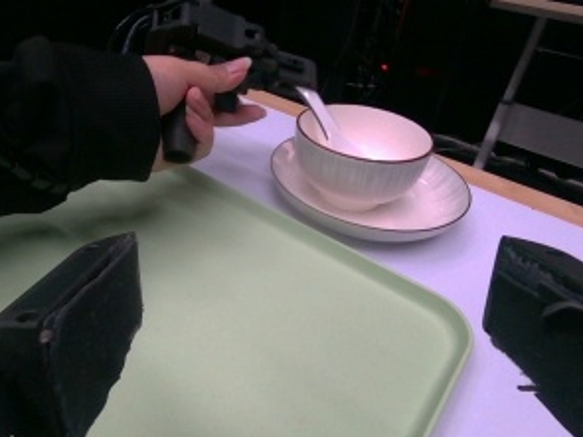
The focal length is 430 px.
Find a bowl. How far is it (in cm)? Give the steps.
Pixel: (358, 180)
Edge pixels: (299, 158), (427, 158)
Apparent size = 427 - 299 = 128 px
Real size ~ 9.8 cm
Distance = focal length * real size / apparent size = 430 * 9.8 / 128 = 32.9 cm
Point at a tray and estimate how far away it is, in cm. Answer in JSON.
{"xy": [297, 356], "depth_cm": 25.0}
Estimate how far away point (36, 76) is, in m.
0.241
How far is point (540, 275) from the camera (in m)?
0.079
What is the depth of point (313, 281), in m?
0.304
